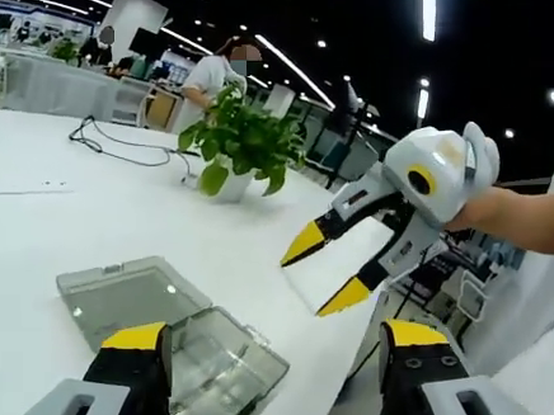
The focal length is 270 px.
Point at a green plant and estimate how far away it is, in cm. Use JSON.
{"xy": [259, 142], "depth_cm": 66.4}
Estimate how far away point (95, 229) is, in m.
0.37
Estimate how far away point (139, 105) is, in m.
2.61
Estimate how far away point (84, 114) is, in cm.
90.5
